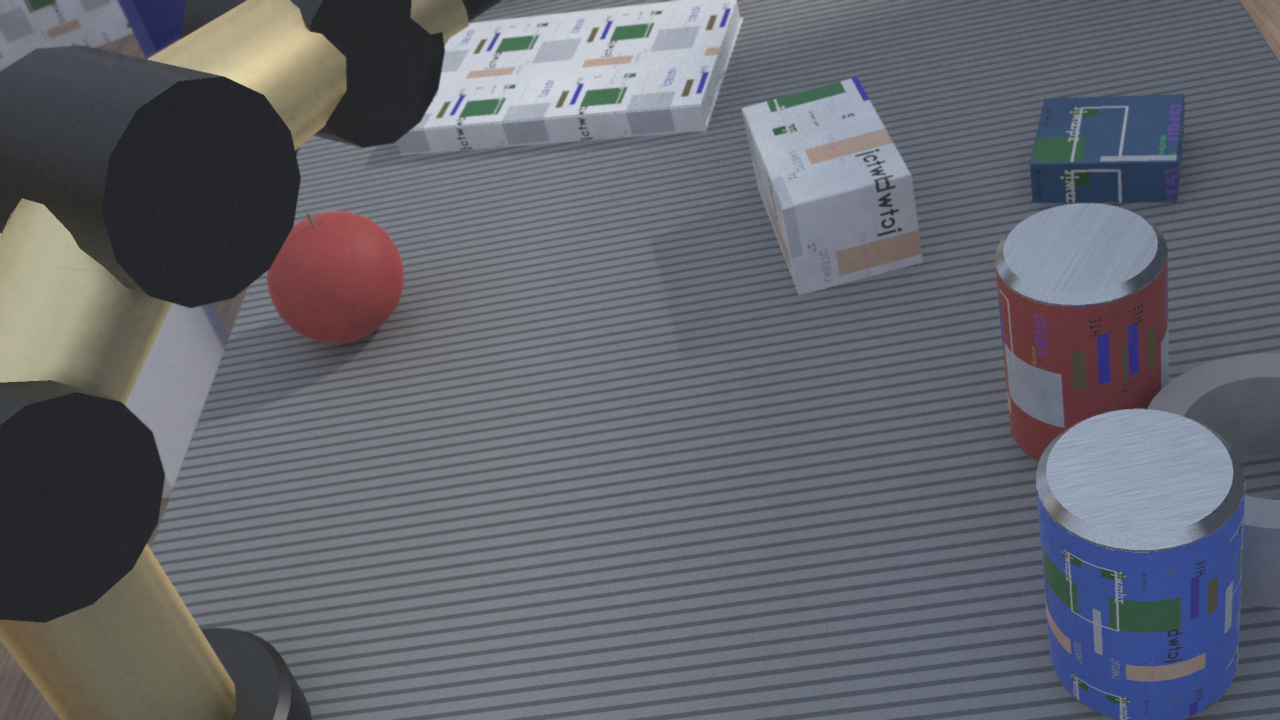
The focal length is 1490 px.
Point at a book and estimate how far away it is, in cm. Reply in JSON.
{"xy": [580, 77], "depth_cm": 108.5}
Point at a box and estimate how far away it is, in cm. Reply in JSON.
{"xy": [1108, 150], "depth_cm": 85.5}
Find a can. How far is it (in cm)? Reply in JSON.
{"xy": [1081, 318], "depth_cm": 64.4}
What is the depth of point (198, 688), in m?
0.639
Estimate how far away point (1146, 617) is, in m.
0.553
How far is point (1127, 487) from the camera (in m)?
0.549
